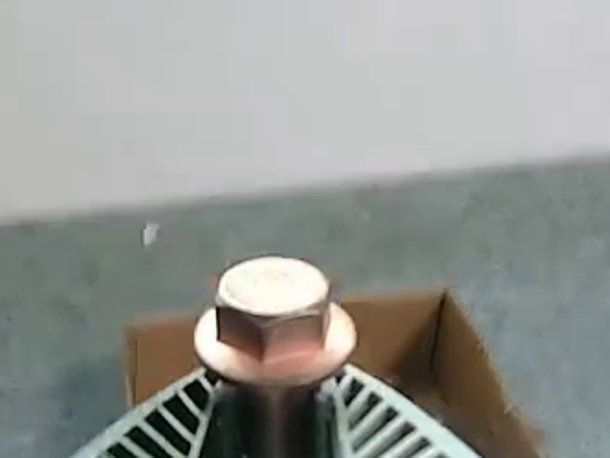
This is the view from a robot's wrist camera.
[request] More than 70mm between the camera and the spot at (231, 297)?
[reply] yes
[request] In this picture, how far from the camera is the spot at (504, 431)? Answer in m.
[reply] 0.34m
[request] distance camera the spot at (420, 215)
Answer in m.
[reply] 0.54m
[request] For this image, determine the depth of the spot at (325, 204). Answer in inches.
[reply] 21in
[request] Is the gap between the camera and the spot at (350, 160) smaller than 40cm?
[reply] no
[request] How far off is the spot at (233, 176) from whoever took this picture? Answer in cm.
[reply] 54cm
